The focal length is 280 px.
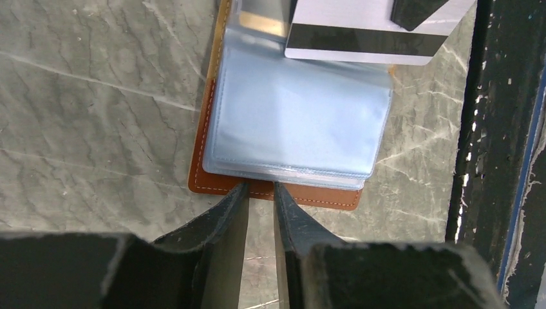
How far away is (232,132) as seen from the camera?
0.433 ft

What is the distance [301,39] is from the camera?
128 millimetres

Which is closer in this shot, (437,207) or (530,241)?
(437,207)

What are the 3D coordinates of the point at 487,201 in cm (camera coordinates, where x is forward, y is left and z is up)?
(22.2, -17.4, -3.6)

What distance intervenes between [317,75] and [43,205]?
14.3 centimetres

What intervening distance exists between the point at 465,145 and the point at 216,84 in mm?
185

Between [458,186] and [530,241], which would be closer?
[458,186]

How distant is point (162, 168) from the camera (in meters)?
0.140

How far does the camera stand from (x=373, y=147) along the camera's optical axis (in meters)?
0.158

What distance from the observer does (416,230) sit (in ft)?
0.679

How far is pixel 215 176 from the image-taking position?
146 millimetres

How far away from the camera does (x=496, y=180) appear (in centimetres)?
21.9

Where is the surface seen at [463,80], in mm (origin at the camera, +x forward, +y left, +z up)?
(185, -129, 51)

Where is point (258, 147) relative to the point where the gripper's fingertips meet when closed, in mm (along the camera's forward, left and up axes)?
(-13, 1, 22)

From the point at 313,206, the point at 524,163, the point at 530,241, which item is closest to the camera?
the point at 313,206

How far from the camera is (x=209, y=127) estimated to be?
13.2 cm

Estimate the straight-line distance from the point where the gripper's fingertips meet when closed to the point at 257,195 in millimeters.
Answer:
11

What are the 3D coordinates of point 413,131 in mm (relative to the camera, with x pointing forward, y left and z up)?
(183, -93, 16)

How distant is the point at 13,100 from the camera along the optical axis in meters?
0.114

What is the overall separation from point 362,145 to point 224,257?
0.345 ft

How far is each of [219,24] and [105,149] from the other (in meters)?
0.079

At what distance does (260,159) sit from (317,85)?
47 millimetres

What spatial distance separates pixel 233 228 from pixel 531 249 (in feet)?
0.986

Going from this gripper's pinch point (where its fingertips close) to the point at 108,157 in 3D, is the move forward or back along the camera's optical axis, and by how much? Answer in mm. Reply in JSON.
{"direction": "back", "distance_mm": 18}

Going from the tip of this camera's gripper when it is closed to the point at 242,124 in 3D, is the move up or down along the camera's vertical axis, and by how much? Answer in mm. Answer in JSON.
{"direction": "up", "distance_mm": 32}

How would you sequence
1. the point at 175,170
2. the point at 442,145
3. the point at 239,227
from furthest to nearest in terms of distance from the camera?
1. the point at 442,145
2. the point at 175,170
3. the point at 239,227

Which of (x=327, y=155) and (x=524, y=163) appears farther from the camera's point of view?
(x=524, y=163)
